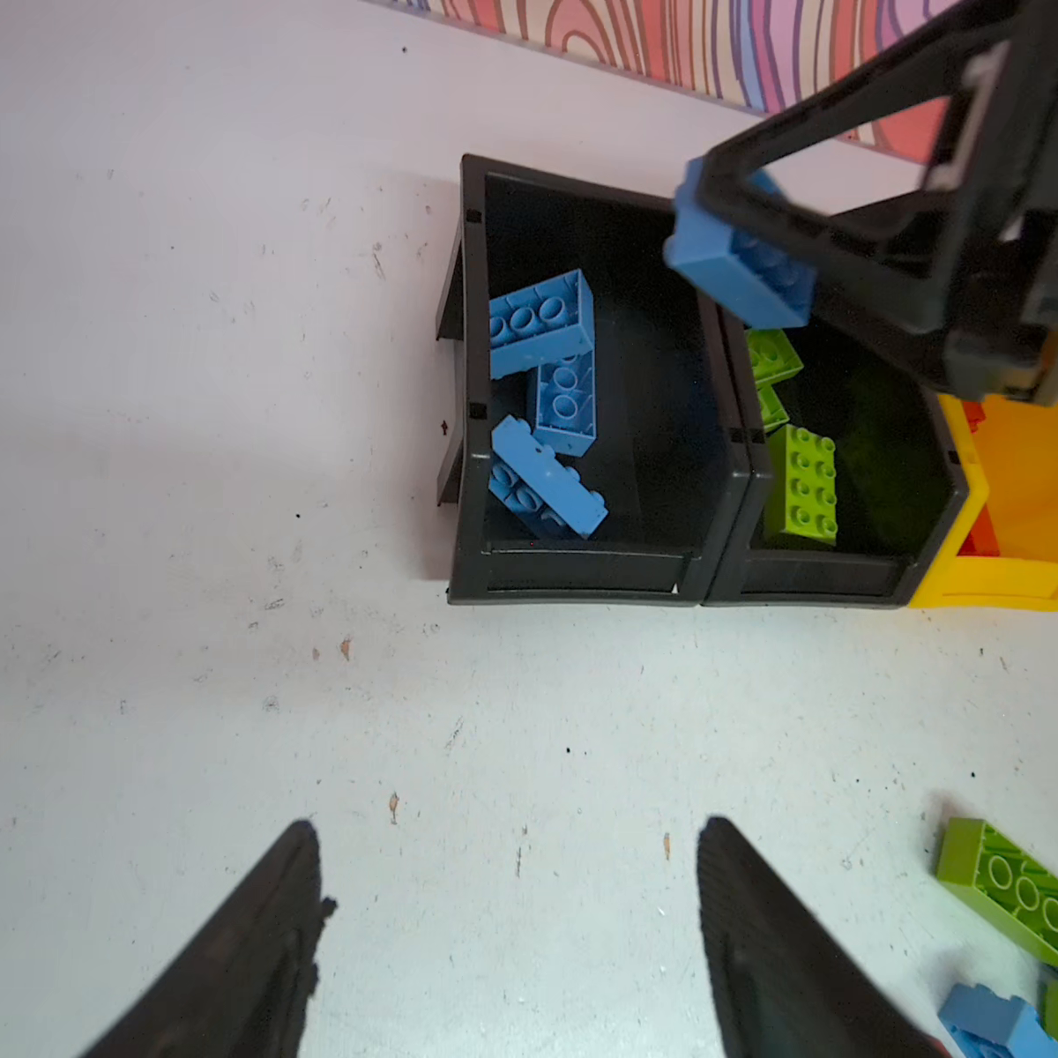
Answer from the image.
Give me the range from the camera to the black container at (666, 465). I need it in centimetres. Approx. 29.4cm.
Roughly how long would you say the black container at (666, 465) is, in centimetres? Approx. 18.2cm.
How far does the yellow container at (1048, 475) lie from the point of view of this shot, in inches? Approx. 13.7in.
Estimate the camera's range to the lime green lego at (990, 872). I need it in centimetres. Approx. 28.0cm.
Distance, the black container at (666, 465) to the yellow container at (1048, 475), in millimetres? Approx. 245mm.
